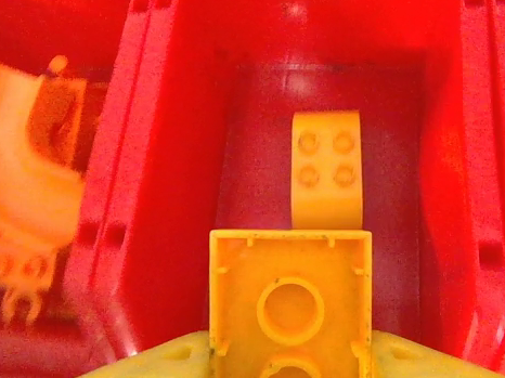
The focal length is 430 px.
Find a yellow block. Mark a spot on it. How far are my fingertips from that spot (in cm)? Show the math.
Where the fingertips would meet: pixel (295, 353), depth: about 9.3 cm
Yellow block: pixel (290, 290), depth: about 8.7 cm
Forward = object depth - fingertip depth = 8.7 - 9.3 = -0.6 cm
Right of the fingertips: about -0.1 cm
Down from the fingertips: about -1.6 cm
Distance = sqrt(forward^2 + right^2 + down^2) = sqrt((-0.6)^2 + (-0.1)^2 + (-1.6)^2) = 1.7 cm
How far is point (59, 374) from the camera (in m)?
0.164
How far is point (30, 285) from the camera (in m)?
0.178
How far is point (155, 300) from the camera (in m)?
0.153
